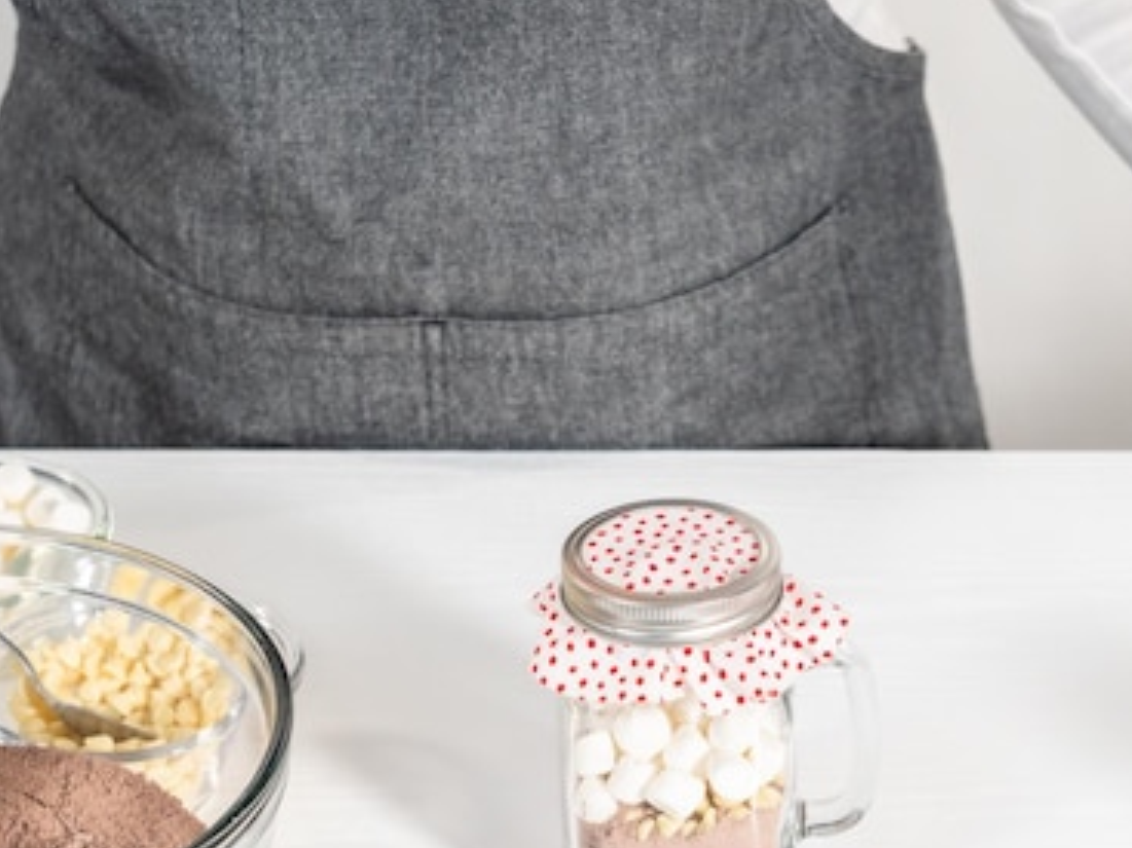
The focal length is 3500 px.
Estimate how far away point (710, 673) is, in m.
1.083
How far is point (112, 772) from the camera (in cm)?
110.6
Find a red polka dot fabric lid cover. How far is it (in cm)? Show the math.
Pixel: (686, 664)
Edges: (544, 630), (849, 621)
Size in the image = sqrt((849 - 544)^2 + (630 - 621)^2) = 305 px
Actual size ≈ 9.5 cm
Distance = focal length * actual size / size in the image = 3500 * 9.5 / 305 = 109.0 cm
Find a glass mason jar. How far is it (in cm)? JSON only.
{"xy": [689, 716], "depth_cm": 110.1}
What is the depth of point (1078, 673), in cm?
126.9
